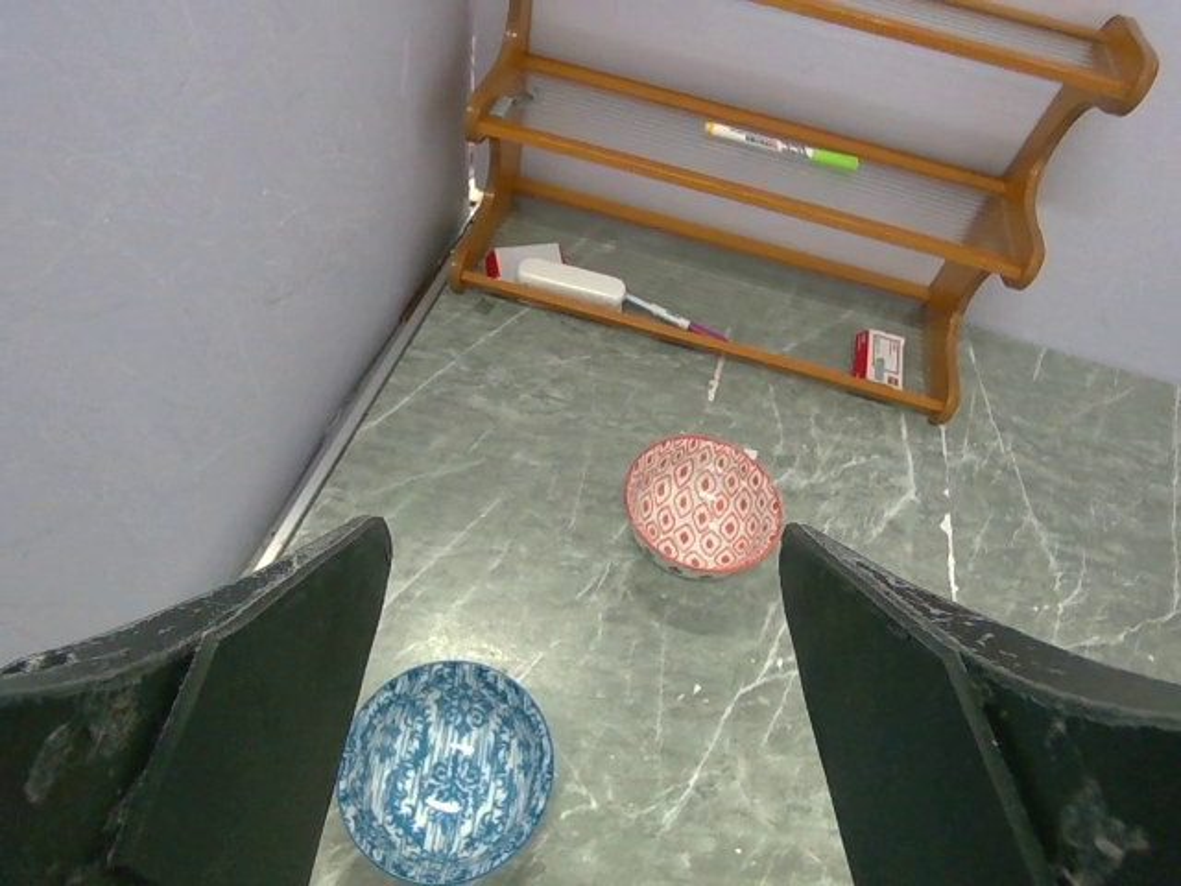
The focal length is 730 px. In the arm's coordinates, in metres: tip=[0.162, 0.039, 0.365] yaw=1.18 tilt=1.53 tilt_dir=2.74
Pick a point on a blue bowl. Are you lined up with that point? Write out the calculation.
Blue bowl: pixel (447, 768)
Going straight down, the gripper lands at: (498, 833)
Error right in the picture ≈ -0.033 m
Error up in the picture ≈ 0.038 m
Picture right, in the arm's axes = (cos(yaw), sin(yaw)) = (cos(1.18), sin(1.18)) = (0.381, 0.925)
Picture up, in the arm's axes = (-sin(yaw), cos(yaw)) = (-0.925, 0.381)
Move = error right × picture right + error up × picture up = -0.033 × (0.381, 0.925) + 0.038 × (-0.925, 0.381) = (-0.048, -0.016) m
New position = tip + move = (0.162, 0.039) + (-0.048, -0.016) = (0.114, 0.023) m
Length of the move = √((-0.048)² + (-0.016)²) = 0.051 m
Lined up (within 0.02 m)? 0.051 ≥ 0.02, so no
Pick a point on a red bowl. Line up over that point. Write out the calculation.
Red bowl: pixel (703, 502)
Going straight down, the gripper lands at: (498, 833)
Error right in the picture ≈ 0.143 m
Error up in the picture ≈ 0.245 m
Picture right, in the arm's axes = (cos(yaw), sin(yaw)) = (cos(1.18), sin(1.18)) = (0.381, 0.925)
Picture up, in the arm's axes = (-sin(yaw), cos(yaw)) = (-0.925, 0.381)
Move = error right × picture right + error up × picture up = 0.143 × (0.381, 0.925) + 0.245 × (-0.925, 0.381) = (-0.172, 0.226) m
New position = tip + move = (0.162, 0.039) + (-0.172, 0.226) = (-0.010, 0.265) m
Length of the move = √((-0.172)² + 0.226²) = 0.284 m
Lined up before the move (within 0.02 m)? 0.284 ≥ 0.02, so no
